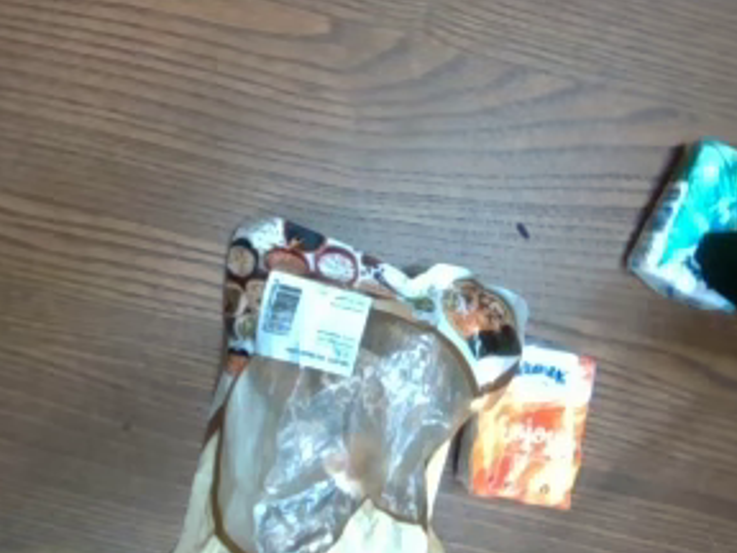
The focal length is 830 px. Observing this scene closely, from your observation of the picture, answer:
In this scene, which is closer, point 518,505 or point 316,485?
point 316,485

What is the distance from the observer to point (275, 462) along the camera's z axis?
36.9 centimetres

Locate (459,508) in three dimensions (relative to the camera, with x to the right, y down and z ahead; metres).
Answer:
(0.045, 0.116, 0.416)

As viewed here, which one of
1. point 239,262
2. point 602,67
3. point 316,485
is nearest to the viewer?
point 316,485

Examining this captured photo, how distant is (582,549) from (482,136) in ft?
0.702

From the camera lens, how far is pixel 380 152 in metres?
0.415

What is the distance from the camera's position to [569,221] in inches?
16.96

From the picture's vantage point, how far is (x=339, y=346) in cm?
37.5

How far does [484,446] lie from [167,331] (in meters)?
0.160

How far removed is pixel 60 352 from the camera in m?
0.385

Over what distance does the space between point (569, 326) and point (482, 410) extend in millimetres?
71

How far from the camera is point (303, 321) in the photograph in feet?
1.239

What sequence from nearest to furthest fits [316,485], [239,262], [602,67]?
1. [316,485]
2. [239,262]
3. [602,67]

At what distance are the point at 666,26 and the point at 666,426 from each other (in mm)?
206

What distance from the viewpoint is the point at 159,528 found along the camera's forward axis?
39.0 centimetres

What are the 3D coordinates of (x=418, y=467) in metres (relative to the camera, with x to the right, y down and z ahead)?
(0.022, 0.088, 0.383)

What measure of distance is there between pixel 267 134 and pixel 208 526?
190 millimetres

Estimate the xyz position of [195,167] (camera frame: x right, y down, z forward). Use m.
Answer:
(-0.084, -0.053, 0.400)

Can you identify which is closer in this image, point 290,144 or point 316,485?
point 316,485

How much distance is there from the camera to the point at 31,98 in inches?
15.26

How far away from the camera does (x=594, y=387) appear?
16.91 inches

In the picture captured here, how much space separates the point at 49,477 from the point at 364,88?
0.796 ft
